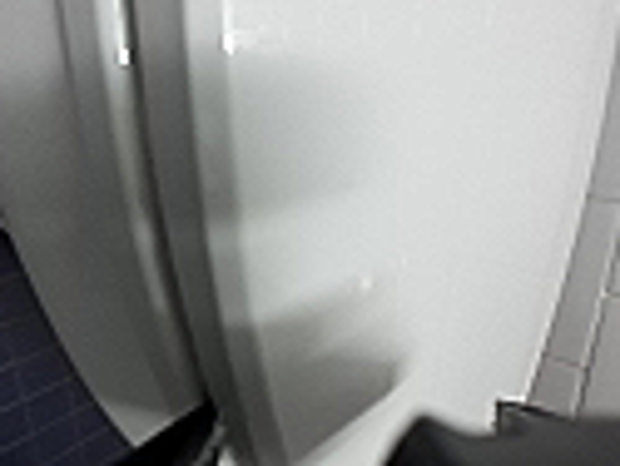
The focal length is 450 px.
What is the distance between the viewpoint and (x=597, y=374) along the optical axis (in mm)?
416

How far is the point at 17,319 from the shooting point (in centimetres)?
47.0

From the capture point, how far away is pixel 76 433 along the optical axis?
0.547m

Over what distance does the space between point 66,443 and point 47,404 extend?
6.9cm

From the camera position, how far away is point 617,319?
1.309 feet

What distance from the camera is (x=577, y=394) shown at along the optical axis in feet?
1.406

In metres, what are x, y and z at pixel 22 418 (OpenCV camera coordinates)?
(-0.340, 0.220, 0.490)

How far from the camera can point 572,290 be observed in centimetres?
41.7

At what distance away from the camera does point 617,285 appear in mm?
395

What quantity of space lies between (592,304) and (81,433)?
600 millimetres

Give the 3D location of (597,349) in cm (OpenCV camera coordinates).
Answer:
(25.4, 10.4, 41.3)

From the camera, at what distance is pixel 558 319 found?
42.8cm

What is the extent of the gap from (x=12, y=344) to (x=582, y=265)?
0.585 meters

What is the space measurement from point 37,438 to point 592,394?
1.980 feet

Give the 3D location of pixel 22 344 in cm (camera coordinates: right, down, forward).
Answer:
(-32.9, 12.8, 47.8)

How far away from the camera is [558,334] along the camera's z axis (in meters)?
0.431
